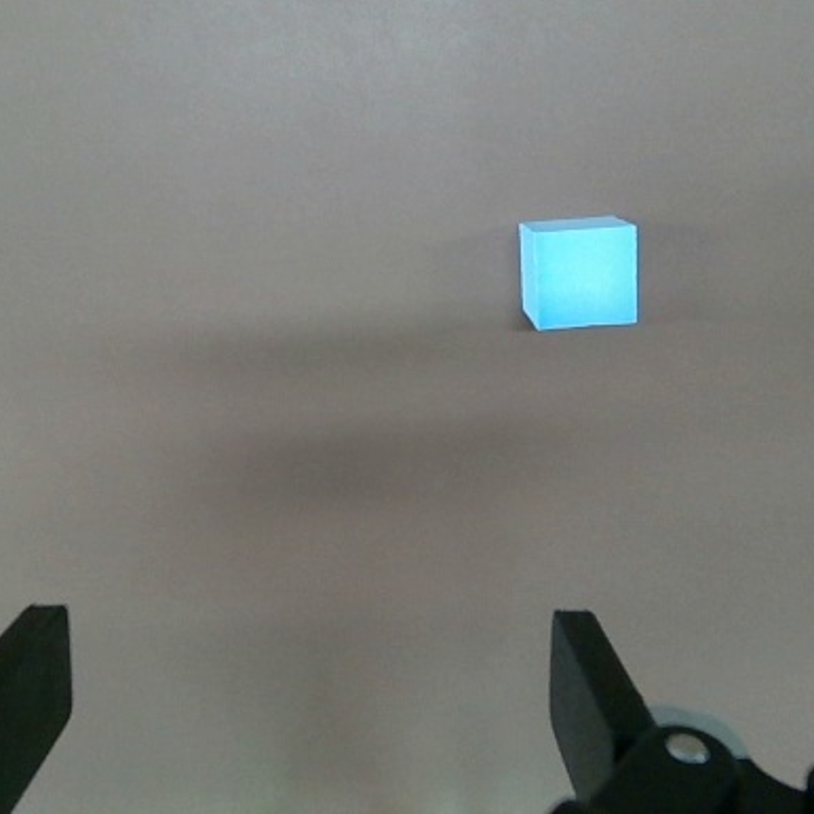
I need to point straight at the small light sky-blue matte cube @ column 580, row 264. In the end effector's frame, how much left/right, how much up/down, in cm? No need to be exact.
right 14 cm, up 6 cm
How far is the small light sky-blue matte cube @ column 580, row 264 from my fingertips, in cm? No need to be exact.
roughly 37 cm
